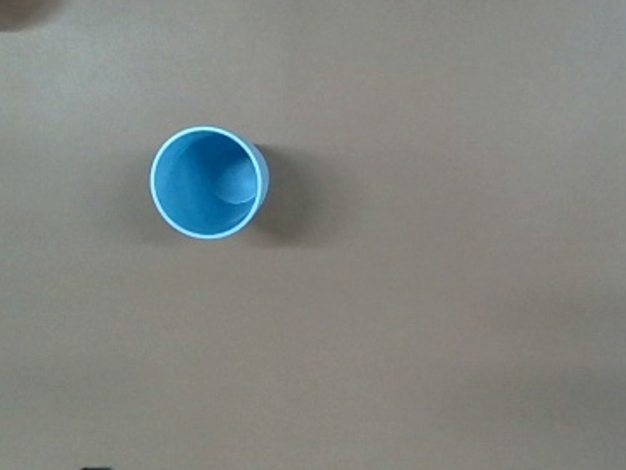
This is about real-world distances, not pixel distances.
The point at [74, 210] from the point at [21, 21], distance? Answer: ~161 millimeters
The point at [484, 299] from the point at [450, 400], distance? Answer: ~98 millimeters
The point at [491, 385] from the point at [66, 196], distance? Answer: ~408 millimeters
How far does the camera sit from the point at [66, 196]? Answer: ~589 millimeters
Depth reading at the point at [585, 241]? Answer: ~555 millimeters
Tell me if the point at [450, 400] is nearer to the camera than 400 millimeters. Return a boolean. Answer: False
